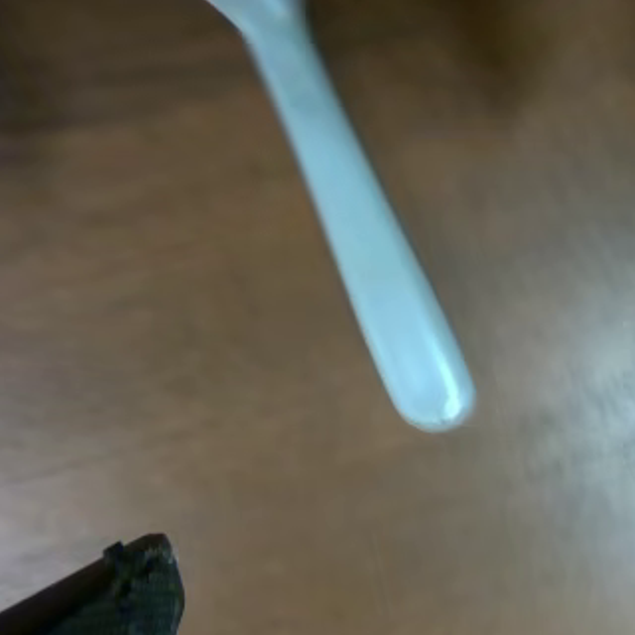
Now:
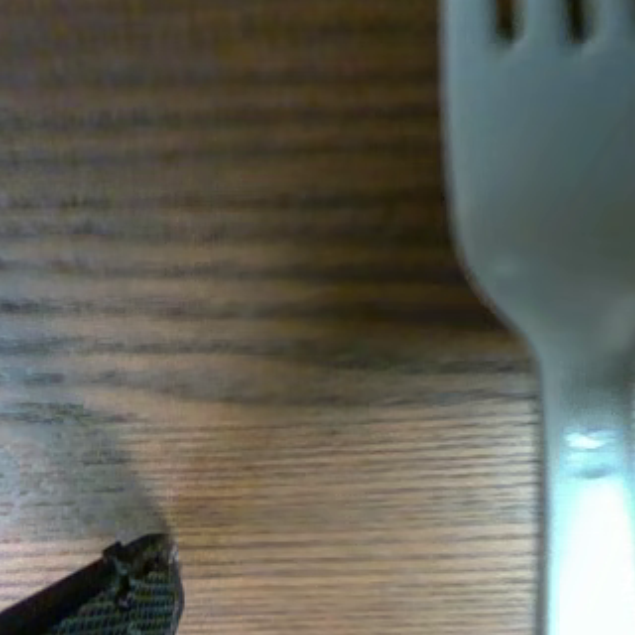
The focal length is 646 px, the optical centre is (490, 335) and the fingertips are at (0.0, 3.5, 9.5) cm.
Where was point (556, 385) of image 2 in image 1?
[264, 52]
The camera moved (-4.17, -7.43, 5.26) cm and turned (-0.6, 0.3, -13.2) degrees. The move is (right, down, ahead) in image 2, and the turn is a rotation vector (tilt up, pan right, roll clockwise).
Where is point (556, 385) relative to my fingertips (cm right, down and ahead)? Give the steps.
Same point in image 1: (264, 52)
Lens distortion: small
With the camera's turn undone = (264, 52) rotated by (0.6, -0.3, 13.2) degrees = (331, -1)
Shift in y = -1 - 385 = -386 px
Pixels from centre = -1 - 335 = -336 px
Depth = (focal length · move down - pixels from centre · move ahead) / shift = (646 · (-7.43) - (-336) · 5.26) / (-386) = (-4799.78 - (-1767.36)) / (-386) = -3032.42 / (-386) = 7.9 cm
Right of the camera = (x - centre x) · depth / focal length = (556 - 490) · 7.9 / 646 = 0.8 cm
Down from the camera = (y - centre y) · depth / focal length = (385 - 335) · 7.9 / 646 = 0.6 cm
From the fingertips = (right, down, depth) - fingertips = (0.8, 0.6, 7.9) - (0.0, 3.5, 9.5) = (0.8, -2.9, -1.6) cm
Between the fingers? no
